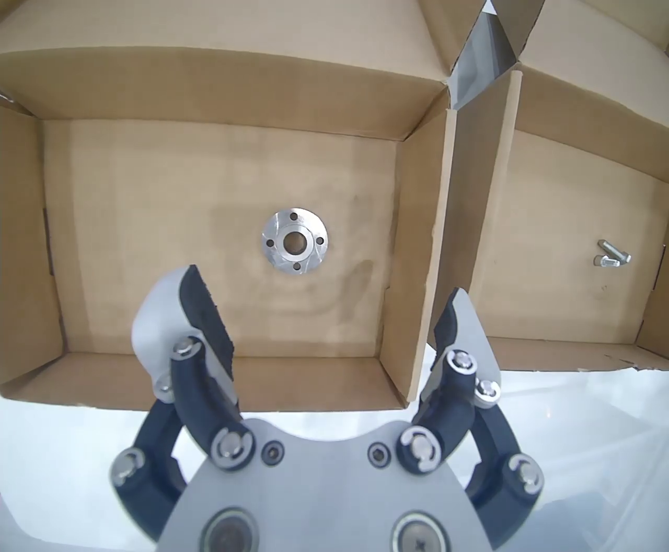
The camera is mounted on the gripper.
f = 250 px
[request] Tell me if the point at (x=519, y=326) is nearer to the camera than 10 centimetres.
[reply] nope
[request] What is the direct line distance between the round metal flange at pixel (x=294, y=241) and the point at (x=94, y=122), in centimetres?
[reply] about 18.5 centimetres
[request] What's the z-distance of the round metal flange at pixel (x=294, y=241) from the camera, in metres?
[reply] about 0.209 metres
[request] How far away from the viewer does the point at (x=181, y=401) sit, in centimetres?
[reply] about 7.0 centimetres
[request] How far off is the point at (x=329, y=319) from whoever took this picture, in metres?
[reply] about 0.235 metres
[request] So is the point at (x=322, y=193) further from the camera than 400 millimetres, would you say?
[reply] nope
